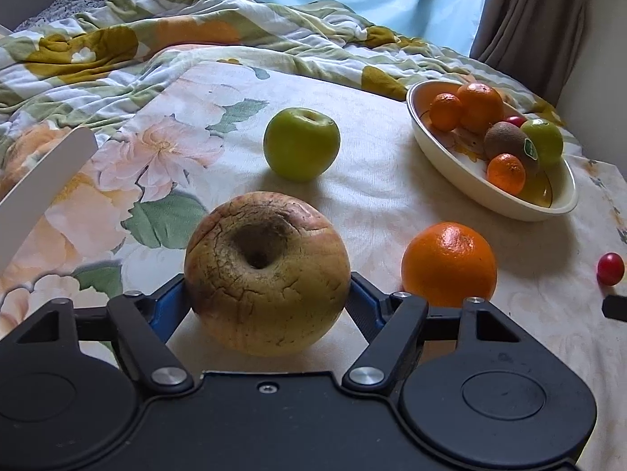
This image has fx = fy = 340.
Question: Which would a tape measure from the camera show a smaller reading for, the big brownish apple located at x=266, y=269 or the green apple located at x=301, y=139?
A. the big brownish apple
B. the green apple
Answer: A

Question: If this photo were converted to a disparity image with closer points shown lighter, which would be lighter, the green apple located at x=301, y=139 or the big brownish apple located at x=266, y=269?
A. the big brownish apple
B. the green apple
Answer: A

